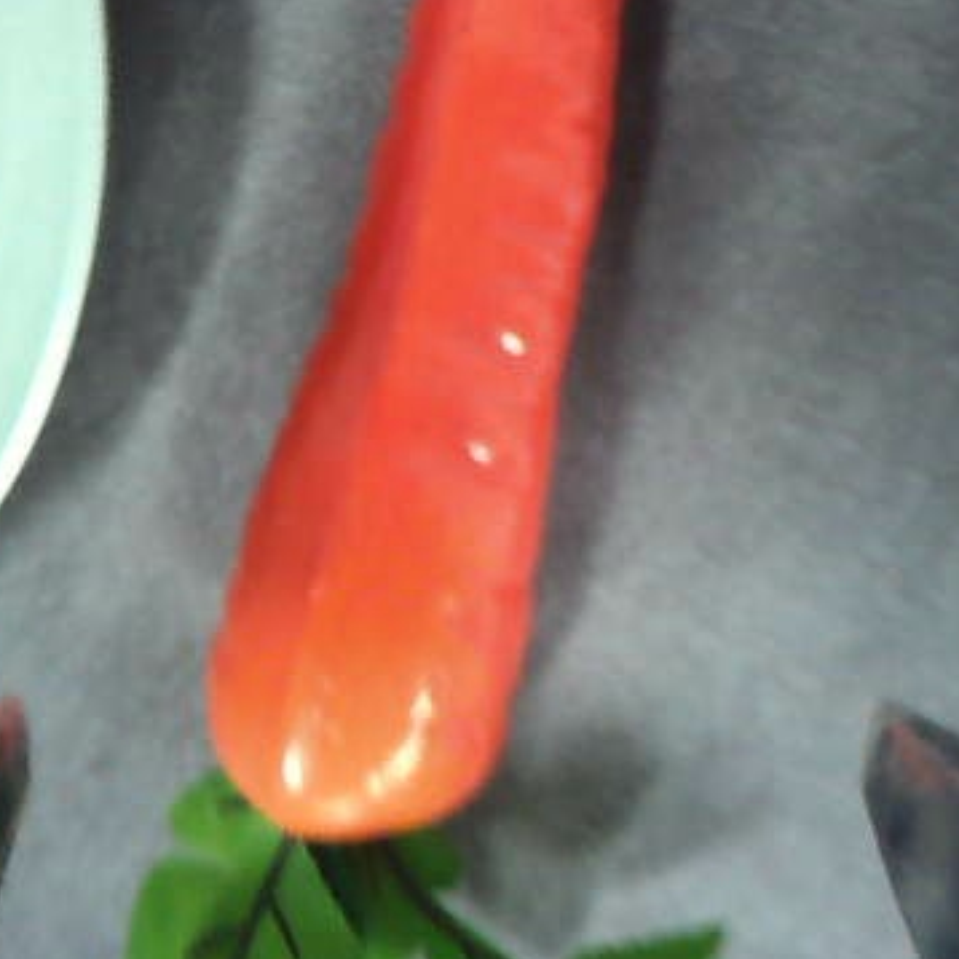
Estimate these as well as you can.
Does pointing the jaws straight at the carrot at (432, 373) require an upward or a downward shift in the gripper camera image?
Aiming the end effector at the carrot at (432, 373) requires, in the camera image, a move up.

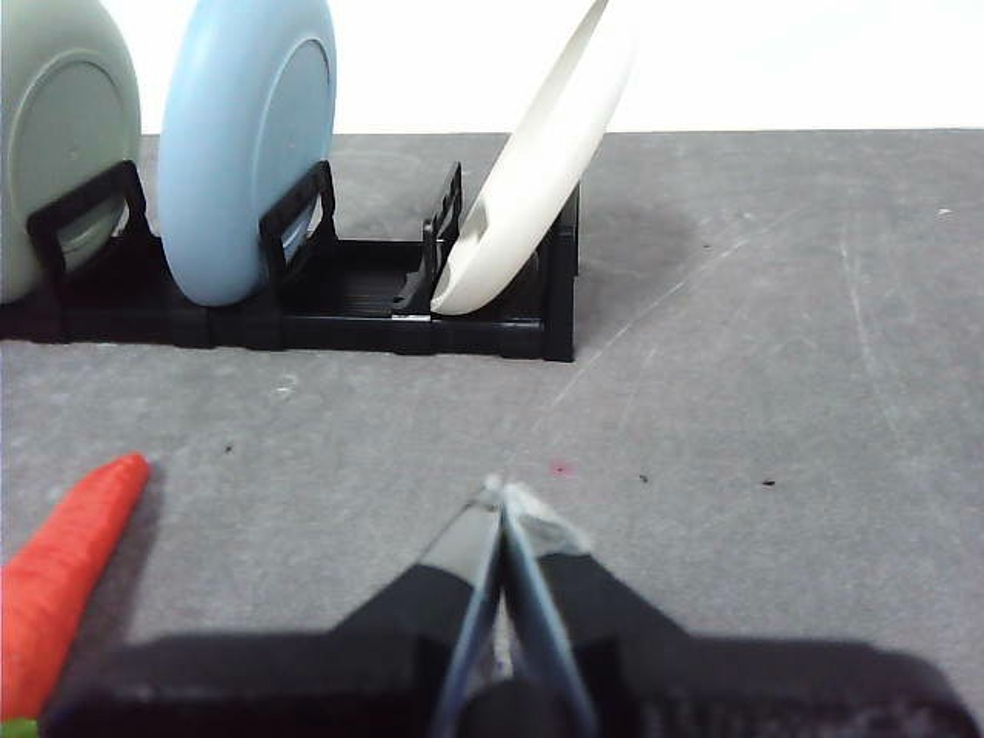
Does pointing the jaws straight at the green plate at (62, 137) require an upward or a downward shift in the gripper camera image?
Aiming the end effector at the green plate at (62, 137) requires, in the camera image, a move up.

